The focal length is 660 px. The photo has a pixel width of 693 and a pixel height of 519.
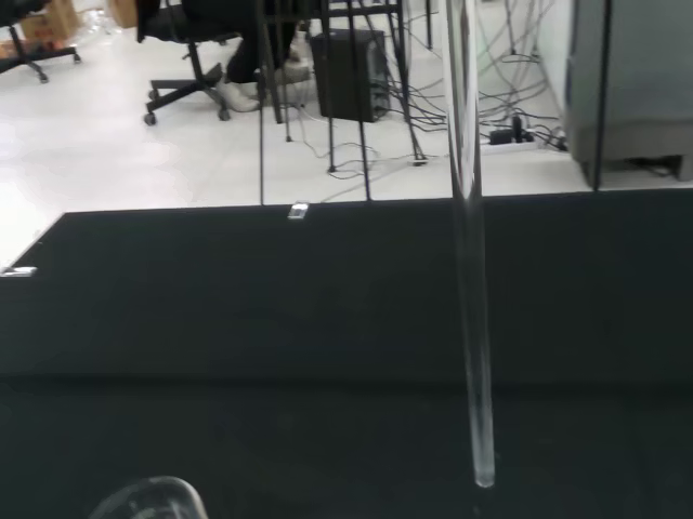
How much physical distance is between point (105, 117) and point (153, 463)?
324.2 cm

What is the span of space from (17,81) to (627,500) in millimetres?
4554

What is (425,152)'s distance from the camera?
264.5 centimetres

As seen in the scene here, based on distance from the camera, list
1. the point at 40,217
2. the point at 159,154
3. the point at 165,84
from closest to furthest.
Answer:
the point at 40,217 → the point at 159,154 → the point at 165,84

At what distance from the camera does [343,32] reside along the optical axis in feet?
8.55

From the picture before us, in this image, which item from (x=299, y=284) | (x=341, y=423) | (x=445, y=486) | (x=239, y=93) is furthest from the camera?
(x=239, y=93)

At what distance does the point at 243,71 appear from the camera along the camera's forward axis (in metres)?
3.21

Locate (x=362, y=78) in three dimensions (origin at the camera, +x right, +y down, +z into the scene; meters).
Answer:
(0.052, -0.763, 2.769)

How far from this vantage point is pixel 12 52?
4.24 metres

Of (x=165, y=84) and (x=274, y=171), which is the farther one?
(x=165, y=84)

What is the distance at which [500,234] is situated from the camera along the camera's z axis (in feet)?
2.48

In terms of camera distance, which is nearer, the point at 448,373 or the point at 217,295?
the point at 448,373

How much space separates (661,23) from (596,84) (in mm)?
240

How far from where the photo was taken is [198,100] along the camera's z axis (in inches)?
137.56

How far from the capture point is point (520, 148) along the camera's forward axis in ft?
8.40

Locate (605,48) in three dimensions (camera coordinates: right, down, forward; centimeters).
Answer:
(73.6, -61.3, 192.0)

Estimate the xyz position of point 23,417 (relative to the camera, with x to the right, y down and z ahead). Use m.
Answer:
(-0.293, 0.142, 0.600)

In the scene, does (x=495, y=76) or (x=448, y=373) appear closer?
(x=448, y=373)

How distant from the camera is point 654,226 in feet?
2.41

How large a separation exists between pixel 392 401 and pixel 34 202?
8.305 ft

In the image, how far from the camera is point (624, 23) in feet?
6.35

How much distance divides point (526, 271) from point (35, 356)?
0.51 m

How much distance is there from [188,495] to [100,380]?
27.7cm
